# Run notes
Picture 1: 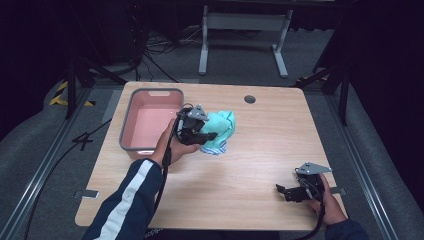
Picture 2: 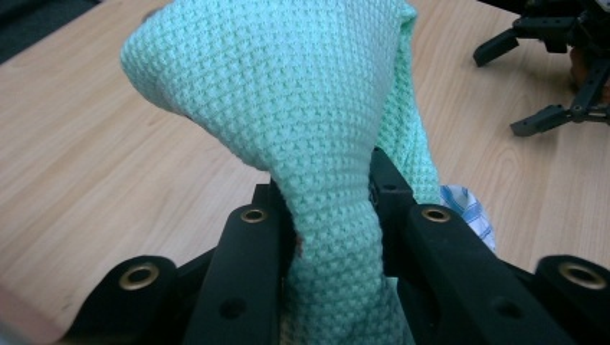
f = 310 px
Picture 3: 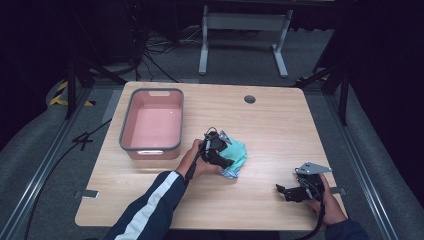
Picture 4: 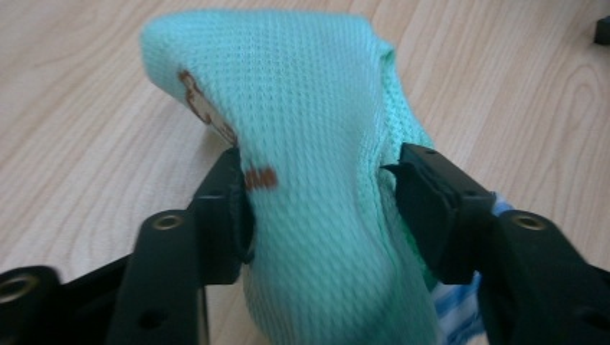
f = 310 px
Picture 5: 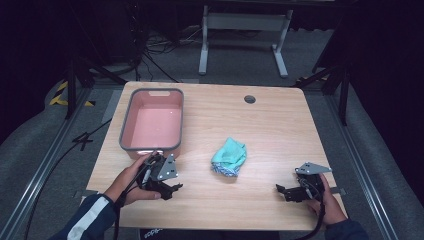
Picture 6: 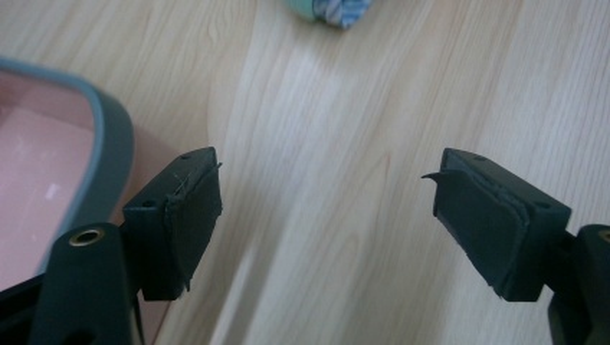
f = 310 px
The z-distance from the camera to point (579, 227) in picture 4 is 5.5 in.
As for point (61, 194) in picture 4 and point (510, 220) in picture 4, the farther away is point (61, 194) in picture 4.
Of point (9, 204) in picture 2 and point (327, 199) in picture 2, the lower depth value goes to point (327, 199) in picture 2.
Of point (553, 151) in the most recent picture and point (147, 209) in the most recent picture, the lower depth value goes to point (147, 209) in the most recent picture.
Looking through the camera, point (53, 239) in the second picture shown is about 9.3 in away.
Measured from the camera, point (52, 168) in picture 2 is 10.4 in away.
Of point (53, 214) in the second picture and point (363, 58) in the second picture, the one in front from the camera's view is point (363, 58) in the second picture.
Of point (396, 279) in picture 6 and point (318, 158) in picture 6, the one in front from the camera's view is point (396, 279) in picture 6.
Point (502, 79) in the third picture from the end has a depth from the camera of 6.4 in.
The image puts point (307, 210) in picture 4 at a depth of 3.1 in.
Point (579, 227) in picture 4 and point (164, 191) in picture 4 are 7.2 in apart.
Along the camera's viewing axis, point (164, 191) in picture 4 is 5.1 in out.
